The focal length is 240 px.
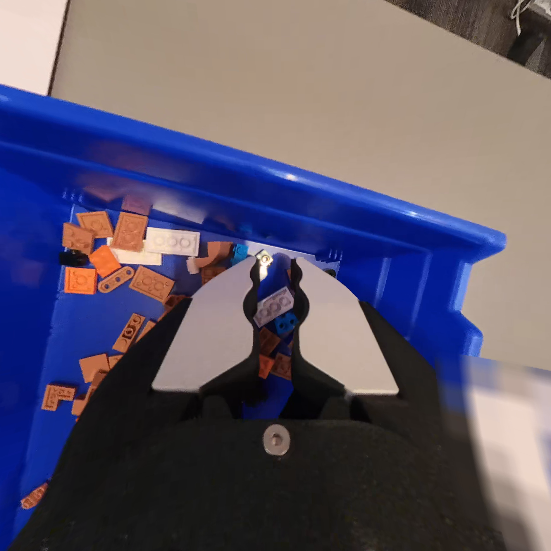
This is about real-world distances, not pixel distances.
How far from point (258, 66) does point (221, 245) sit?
0.419 feet

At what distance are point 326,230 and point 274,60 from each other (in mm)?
144

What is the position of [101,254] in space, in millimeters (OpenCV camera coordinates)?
(-108, -13, 147)

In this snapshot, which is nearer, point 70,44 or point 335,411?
point 335,411

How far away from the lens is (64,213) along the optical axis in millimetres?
144

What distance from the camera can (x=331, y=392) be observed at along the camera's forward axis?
0.066 meters

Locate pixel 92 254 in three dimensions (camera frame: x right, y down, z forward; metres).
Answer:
(-0.114, -0.013, 0.147)

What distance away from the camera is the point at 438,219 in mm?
77

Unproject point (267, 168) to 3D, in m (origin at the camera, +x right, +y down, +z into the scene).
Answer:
(-0.002, -0.031, 0.069)

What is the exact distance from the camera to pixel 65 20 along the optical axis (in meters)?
0.145

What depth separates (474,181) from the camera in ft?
0.629

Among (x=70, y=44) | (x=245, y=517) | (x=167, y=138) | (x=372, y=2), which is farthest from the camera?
(x=372, y=2)

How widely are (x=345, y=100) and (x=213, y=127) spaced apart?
98 millimetres

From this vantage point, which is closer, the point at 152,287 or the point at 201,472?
the point at 201,472

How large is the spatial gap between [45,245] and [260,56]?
0.183 meters

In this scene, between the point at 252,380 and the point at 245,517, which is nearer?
the point at 245,517

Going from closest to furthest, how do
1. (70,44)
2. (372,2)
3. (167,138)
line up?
(167,138) < (70,44) < (372,2)

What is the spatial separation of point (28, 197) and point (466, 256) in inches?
8.01

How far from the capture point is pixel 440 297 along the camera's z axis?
0.311 ft

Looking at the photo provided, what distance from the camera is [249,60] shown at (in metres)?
0.162

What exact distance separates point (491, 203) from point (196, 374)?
255 mm

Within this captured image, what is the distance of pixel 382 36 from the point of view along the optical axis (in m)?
0.173

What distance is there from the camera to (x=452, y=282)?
92mm
